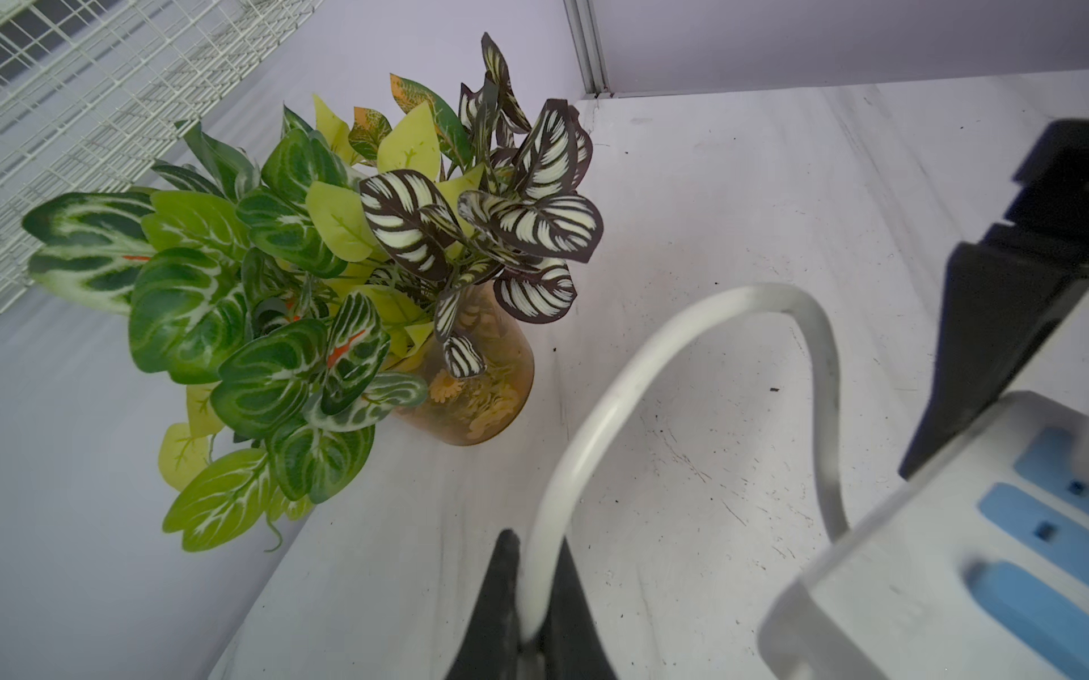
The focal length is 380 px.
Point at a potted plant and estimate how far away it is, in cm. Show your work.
Location: (255, 315)
Edge pixels: (138, 366), (581, 180)
Apparent size = √((581 - 138)² + (366 - 180)²) = 480 px
True size ≈ 22.4 cm
Depth = focal length · true size / apparent size = 380 · 22.4 / 480 = 17.7 cm
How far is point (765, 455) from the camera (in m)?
0.300
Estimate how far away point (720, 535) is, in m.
0.286
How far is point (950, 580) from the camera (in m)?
0.080
